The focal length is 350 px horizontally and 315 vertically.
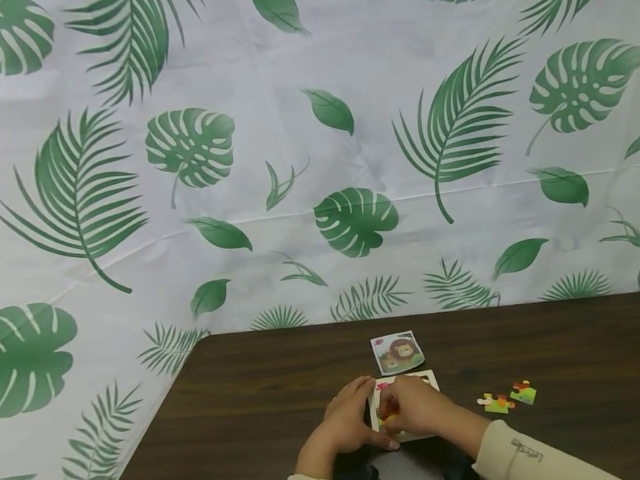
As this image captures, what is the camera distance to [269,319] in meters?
0.73

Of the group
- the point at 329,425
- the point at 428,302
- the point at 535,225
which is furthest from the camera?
the point at 428,302

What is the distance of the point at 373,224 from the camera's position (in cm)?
61.4

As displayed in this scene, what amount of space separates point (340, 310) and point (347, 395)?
0.22 m

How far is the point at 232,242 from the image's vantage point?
0.66 metres

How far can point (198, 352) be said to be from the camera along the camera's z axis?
71.4 cm

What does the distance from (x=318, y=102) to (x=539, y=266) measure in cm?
51.1

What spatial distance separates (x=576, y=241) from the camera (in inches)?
23.03

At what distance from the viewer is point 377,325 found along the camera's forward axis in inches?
27.36

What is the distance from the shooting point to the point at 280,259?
26.09 inches

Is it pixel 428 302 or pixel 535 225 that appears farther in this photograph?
pixel 428 302

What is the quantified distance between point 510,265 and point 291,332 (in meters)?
0.46

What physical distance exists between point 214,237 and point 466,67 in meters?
0.51

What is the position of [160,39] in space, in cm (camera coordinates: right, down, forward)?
(-21.3, -30.1, 50.4)

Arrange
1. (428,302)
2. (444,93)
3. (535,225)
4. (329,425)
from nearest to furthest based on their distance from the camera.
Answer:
1. (329,425)
2. (444,93)
3. (535,225)
4. (428,302)

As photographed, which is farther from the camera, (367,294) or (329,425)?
(367,294)

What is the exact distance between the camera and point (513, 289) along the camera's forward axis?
64.0 cm

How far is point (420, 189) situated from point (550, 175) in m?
0.22

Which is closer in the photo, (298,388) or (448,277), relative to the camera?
(298,388)

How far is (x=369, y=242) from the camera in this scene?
24.85 inches

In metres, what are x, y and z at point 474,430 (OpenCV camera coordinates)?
(0.167, 0.229, 0.356)

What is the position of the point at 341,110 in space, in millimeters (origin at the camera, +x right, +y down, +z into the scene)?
(33, -216, 524)

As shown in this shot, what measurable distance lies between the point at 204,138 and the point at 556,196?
591 millimetres
